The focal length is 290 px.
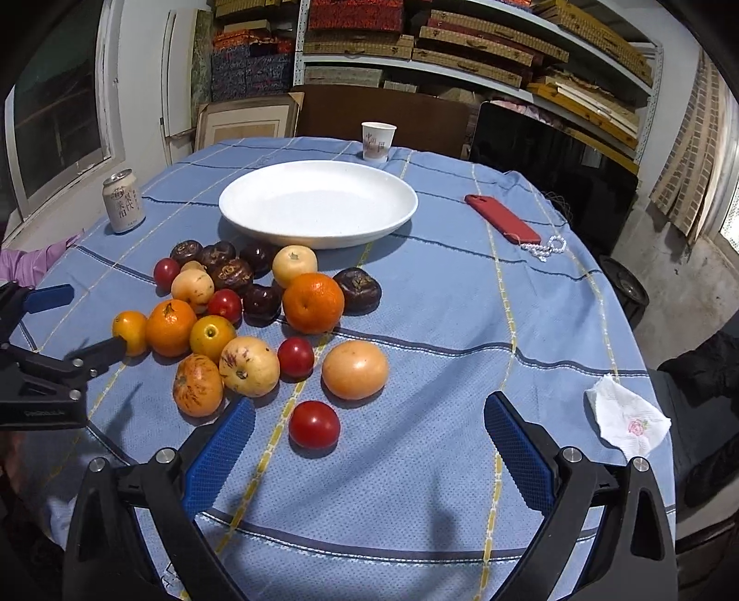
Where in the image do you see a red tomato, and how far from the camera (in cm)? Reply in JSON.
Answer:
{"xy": [314, 424], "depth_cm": 15.0}

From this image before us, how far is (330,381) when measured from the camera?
0.179 meters

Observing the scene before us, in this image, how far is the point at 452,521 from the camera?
13.2 cm

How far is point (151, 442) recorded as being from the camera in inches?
5.39

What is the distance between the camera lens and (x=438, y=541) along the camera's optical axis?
0.123 m

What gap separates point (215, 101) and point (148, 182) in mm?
1273

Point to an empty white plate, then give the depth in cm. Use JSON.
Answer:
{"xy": [319, 201], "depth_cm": 37.1}

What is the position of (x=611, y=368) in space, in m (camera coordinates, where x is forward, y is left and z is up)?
(0.221, -0.258, -0.057)

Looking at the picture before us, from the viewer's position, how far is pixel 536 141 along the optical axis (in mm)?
972

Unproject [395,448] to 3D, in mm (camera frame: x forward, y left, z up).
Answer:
(163, -15, -82)

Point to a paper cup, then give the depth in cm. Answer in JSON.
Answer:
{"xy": [378, 141], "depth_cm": 50.6}

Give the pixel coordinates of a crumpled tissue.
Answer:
(627, 422)

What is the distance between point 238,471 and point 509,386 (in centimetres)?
20.5

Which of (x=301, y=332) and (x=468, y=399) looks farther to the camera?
(x=301, y=332)

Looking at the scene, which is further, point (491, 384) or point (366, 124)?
point (366, 124)

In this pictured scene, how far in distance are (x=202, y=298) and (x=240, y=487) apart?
151mm

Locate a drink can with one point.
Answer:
(124, 201)

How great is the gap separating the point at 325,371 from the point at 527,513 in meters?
0.171

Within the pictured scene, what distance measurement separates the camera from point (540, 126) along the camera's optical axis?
92.0 centimetres

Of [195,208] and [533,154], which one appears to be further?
[533,154]

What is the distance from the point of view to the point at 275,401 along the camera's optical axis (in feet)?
0.582

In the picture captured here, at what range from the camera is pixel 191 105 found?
1.055 meters
